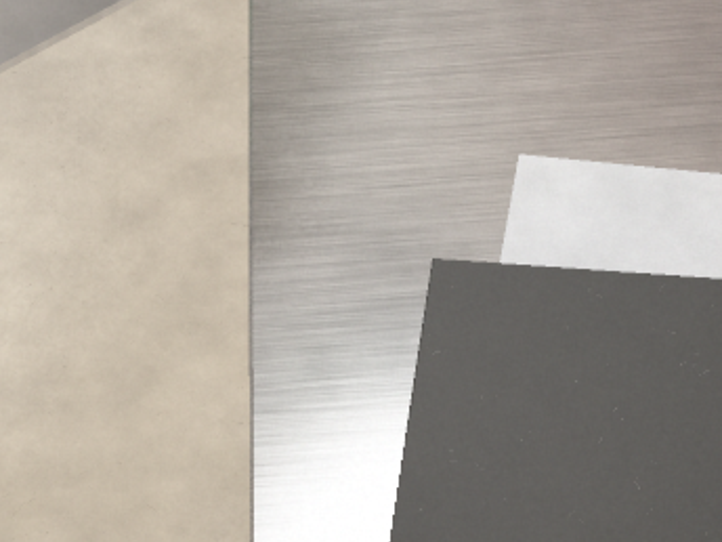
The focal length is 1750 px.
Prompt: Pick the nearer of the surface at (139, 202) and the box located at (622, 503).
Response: box located at (622, 503)

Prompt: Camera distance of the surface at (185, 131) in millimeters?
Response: 1781

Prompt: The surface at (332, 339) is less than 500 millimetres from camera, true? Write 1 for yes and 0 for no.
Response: 0

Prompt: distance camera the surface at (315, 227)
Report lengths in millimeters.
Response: 775

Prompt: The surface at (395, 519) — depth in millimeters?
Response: 629

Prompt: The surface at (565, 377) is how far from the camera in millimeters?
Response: 662

